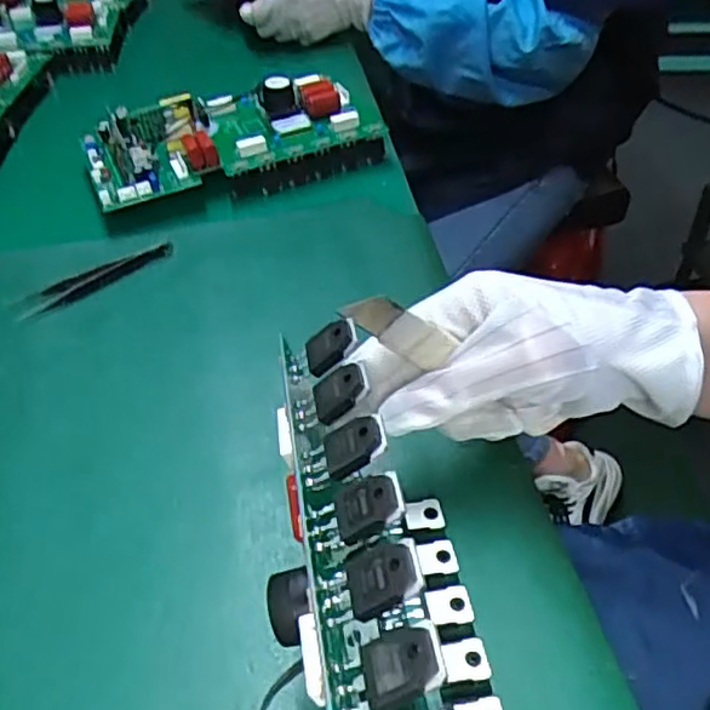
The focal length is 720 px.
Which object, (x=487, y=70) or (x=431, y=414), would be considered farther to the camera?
(x=487, y=70)

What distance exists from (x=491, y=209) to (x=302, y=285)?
1.574 feet

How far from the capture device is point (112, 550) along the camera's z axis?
0.333m

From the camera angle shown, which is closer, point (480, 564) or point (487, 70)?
point (480, 564)

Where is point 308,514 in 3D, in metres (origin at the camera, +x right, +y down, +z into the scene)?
(-0.014, 0.047, 0.211)

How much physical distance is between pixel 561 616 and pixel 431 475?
8.6 cm

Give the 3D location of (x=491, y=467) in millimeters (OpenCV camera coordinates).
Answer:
(67, 55, 357)

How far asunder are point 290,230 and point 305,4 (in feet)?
1.180

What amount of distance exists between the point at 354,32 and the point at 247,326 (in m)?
0.472

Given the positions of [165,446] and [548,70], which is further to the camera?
[548,70]

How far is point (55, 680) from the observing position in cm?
28.9

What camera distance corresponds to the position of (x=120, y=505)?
35.2 cm

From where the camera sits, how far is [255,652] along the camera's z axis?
11.73 inches

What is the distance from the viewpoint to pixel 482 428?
31.7 cm

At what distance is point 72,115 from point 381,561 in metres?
0.712

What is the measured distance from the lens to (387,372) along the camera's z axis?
1.056 ft

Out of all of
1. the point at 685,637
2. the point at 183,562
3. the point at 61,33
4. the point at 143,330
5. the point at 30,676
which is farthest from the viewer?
the point at 61,33

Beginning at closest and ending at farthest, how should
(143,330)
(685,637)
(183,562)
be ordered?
(183,562), (685,637), (143,330)

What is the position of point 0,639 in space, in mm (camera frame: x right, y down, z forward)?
(-149, 119, 303)

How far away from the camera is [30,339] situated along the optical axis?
17.52 inches

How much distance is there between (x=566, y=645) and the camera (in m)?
0.290

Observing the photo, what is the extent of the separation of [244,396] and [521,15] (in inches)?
21.23

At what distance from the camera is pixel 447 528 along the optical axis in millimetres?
325
